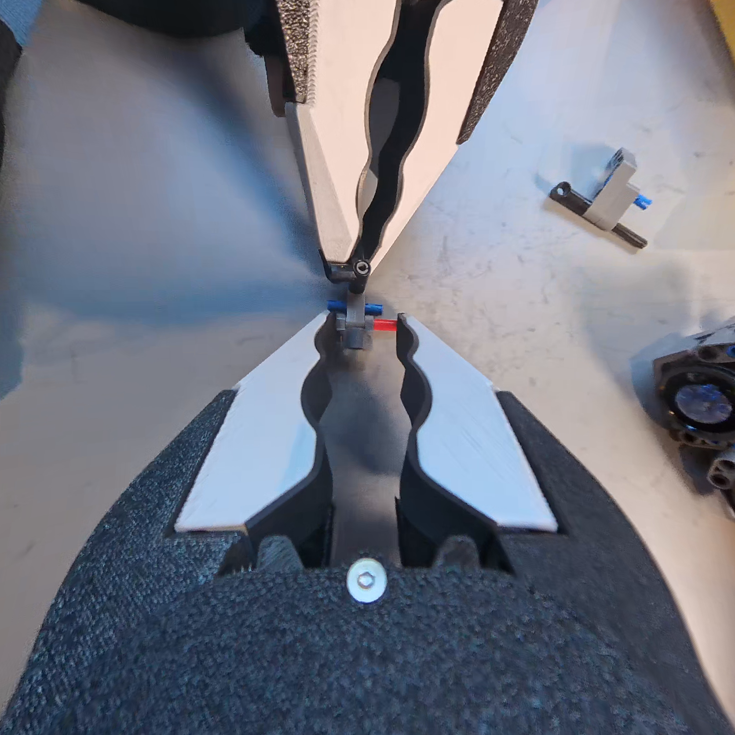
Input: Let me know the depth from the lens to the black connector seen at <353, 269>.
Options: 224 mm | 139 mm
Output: 139 mm
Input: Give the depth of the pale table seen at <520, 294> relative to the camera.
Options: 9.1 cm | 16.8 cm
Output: 16.8 cm
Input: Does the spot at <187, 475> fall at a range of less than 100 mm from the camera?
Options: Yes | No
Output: Yes
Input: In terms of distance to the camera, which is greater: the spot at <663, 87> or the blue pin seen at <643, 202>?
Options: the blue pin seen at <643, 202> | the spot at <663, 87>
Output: the spot at <663, 87>
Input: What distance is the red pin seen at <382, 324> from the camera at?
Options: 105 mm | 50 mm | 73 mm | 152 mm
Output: 152 mm
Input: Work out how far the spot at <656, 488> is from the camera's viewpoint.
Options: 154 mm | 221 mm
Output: 154 mm
